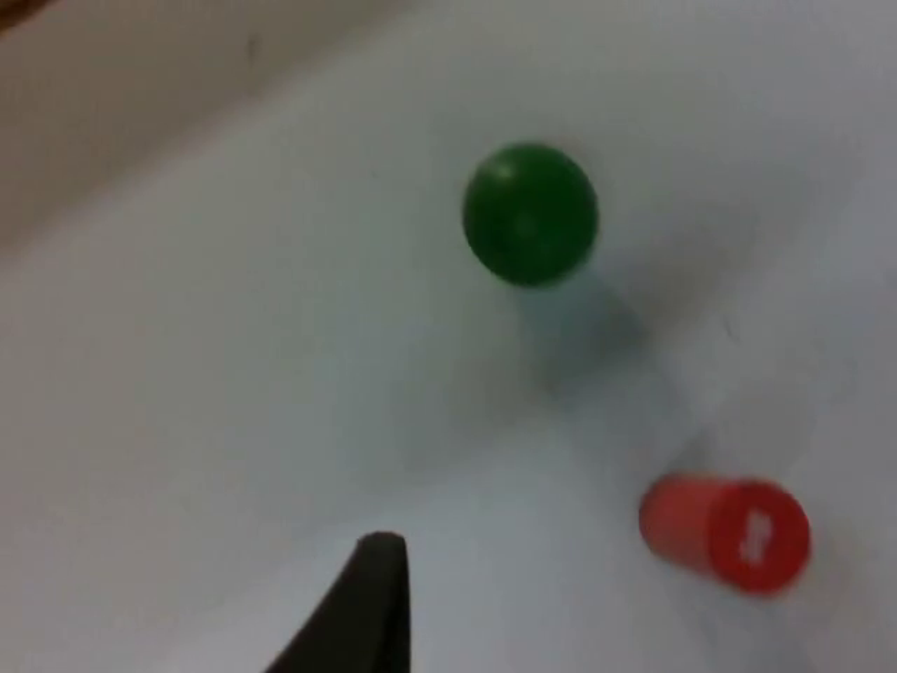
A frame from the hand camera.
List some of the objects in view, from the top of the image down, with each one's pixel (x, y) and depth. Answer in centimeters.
green ball: [530, 213]; 24.6 cm
red cylinder: [753, 536]; 22.7 cm

